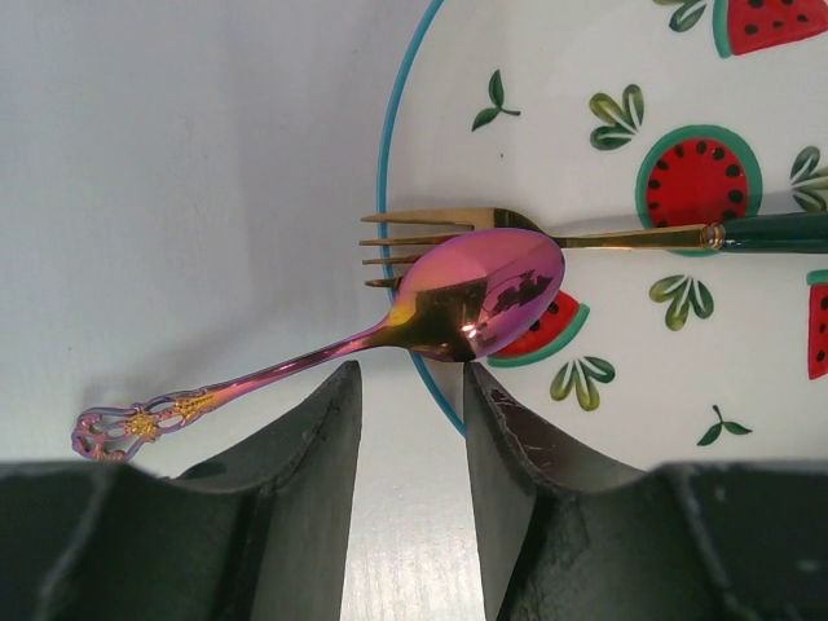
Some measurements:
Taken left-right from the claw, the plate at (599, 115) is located 6 centimetres right.
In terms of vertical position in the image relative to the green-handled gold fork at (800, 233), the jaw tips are further down.
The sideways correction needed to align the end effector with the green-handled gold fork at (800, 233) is 12 centimetres right.
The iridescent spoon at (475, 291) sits 3 centimetres from the gripper's fingertips.
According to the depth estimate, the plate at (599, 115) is 15 centimetres from the camera.
